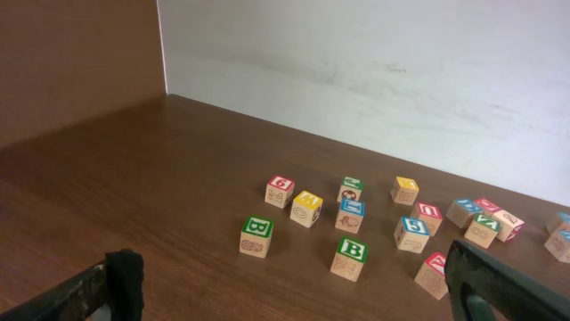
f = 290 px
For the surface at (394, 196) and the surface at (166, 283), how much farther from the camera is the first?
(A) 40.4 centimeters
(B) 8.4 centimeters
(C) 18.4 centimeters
C
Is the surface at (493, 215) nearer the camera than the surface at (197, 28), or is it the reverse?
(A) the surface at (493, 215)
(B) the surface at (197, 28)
A
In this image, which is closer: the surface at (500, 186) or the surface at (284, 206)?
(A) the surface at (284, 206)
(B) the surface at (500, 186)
A
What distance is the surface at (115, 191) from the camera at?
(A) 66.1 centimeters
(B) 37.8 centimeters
B
